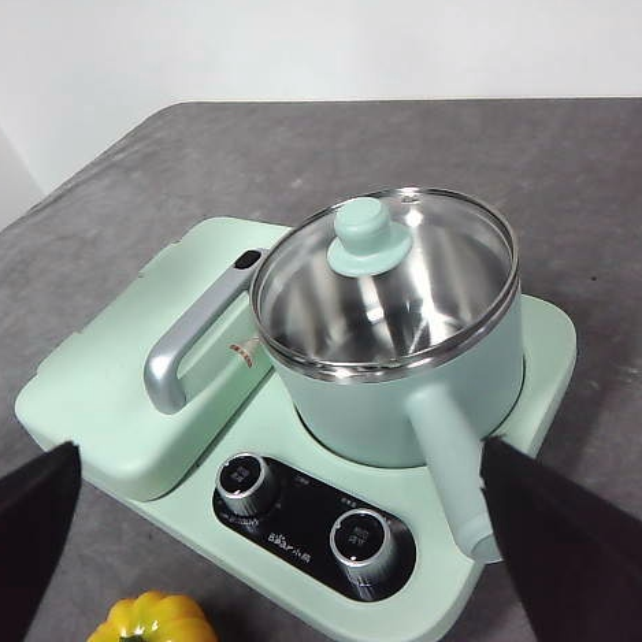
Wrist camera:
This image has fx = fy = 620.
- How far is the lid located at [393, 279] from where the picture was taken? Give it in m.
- Estimated at 0.35 m.
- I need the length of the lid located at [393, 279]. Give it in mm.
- Probably 155 mm.
